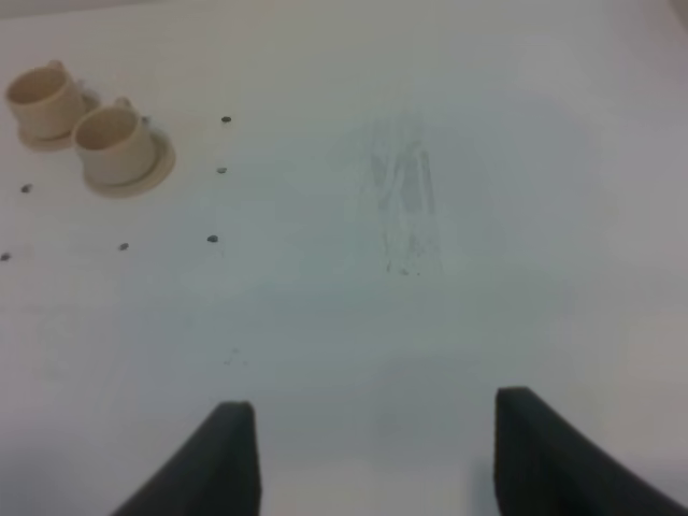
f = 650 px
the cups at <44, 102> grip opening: 5.6 centimetres
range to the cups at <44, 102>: 54.6 centimetres
